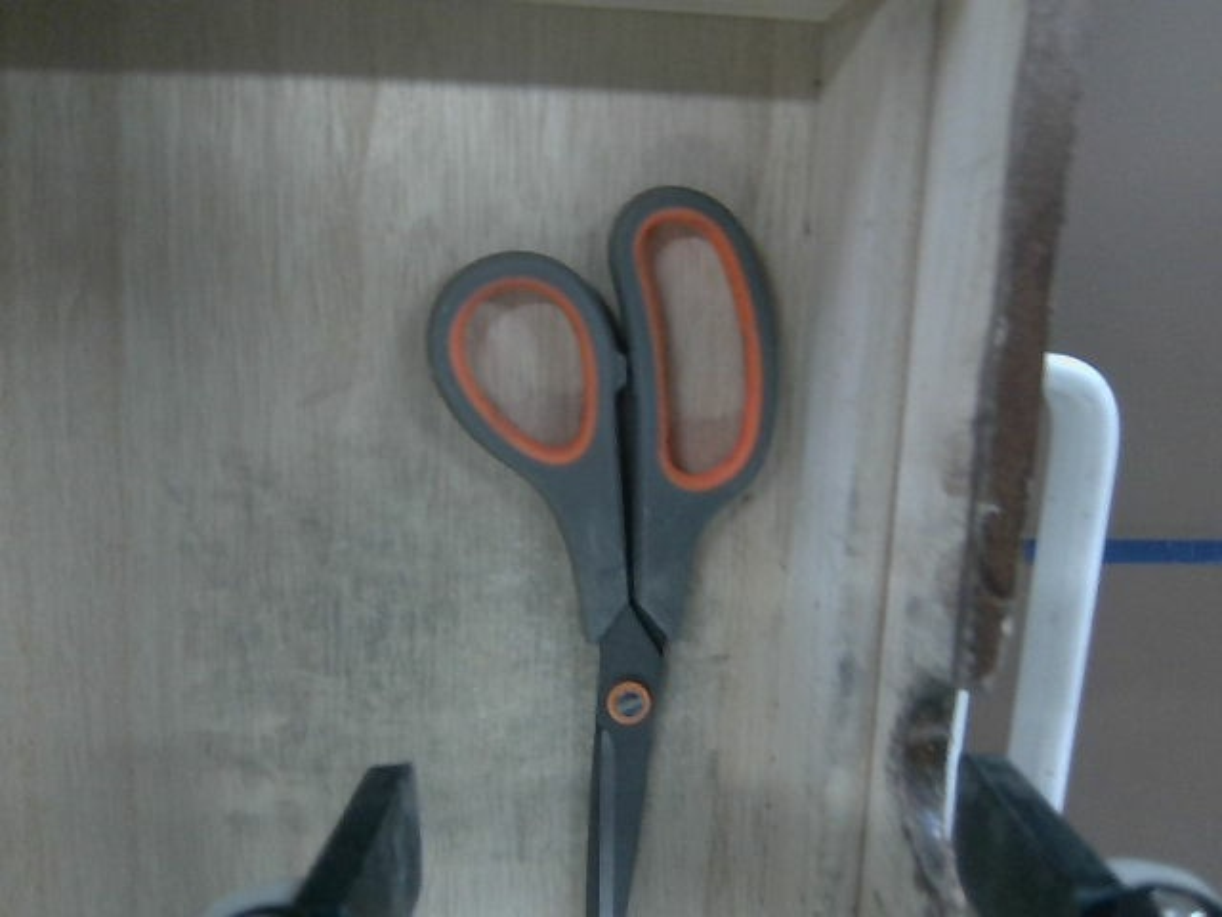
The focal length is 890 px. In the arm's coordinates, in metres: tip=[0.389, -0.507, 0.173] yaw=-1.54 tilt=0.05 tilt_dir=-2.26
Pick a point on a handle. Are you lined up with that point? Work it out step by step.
Handle: at (676, 497)
Where the gripper would land: (657, 669)
Error right in the image ≈ 0.004 m
Error up in the image ≈ 0.043 m
Image right, in the arm's axes = (cos(yaw), sin(yaw)) = (cos(-1.54), sin(-1.54)) = (0.031, -1.000)
Image up, in the arm's axes = (-sin(yaw), cos(yaw)) = (1.000, 0.031)
Move = error right * image right + error up * image up = 0.004 * (0.031, -1.000) + 0.043 * (1.000, 0.031) = (0.043, -0.003) m
Target = tip + move = (0.389, -0.507) + (0.043, -0.003) = (0.432, -0.510) m
Length of the move = sqrt(0.043^2 + (-0.003)^2) = 0.043 m
Lined up (within 0.02 m)? 0.043 >= 0.02, so no
